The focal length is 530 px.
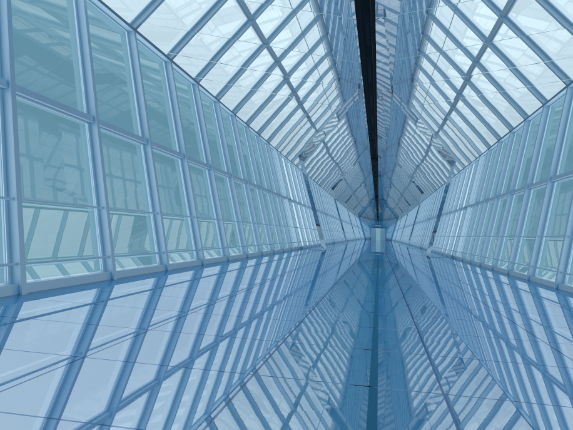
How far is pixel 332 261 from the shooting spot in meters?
15.8

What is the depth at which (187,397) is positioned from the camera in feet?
9.24

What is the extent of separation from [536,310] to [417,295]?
1532 mm

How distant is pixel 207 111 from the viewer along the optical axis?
1312 inches

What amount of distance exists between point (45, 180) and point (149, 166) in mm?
32748

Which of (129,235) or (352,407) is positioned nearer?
(352,407)

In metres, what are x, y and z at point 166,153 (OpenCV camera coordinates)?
(-2.49, -1.26, 11.08)

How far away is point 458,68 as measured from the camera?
9.72 m

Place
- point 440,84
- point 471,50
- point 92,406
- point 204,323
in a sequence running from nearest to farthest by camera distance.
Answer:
1. point 92,406
2. point 204,323
3. point 471,50
4. point 440,84

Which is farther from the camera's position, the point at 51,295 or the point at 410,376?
the point at 51,295

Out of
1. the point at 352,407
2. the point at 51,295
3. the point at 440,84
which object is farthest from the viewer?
the point at 440,84

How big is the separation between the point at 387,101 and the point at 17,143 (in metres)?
7.87

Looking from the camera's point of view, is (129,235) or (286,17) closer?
(286,17)

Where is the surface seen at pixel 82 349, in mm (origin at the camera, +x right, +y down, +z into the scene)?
(-1256, 785, 3640)

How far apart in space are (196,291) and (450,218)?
65.6 ft

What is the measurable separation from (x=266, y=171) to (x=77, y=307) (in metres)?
16.8

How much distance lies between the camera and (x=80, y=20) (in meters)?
8.15

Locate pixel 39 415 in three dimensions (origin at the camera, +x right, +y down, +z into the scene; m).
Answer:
(-1.00, 0.77, 2.47)

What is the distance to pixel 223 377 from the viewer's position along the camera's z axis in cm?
320

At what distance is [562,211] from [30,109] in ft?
124

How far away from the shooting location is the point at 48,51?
42.4 m

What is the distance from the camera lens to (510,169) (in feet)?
98.1

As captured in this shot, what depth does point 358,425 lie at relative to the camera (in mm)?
2562
